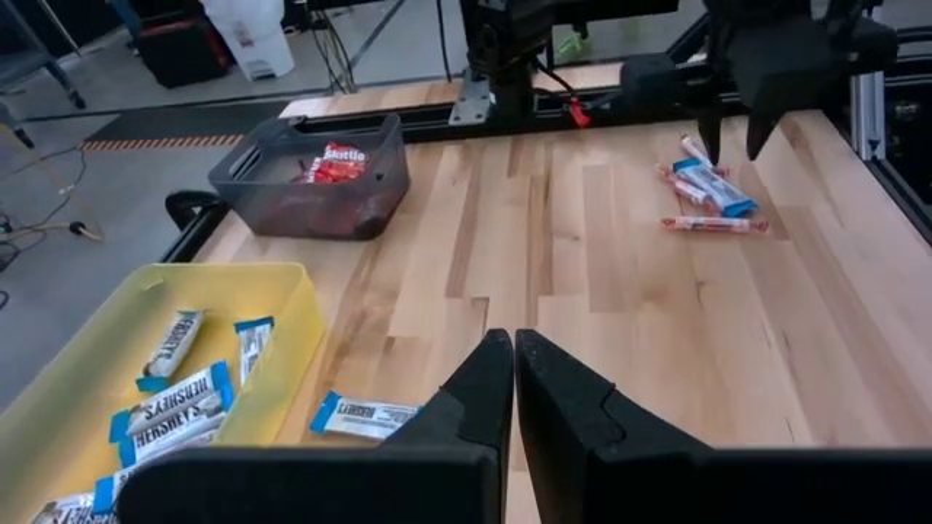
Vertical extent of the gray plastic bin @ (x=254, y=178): 0.078 m
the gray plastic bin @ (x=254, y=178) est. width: 0.209 m
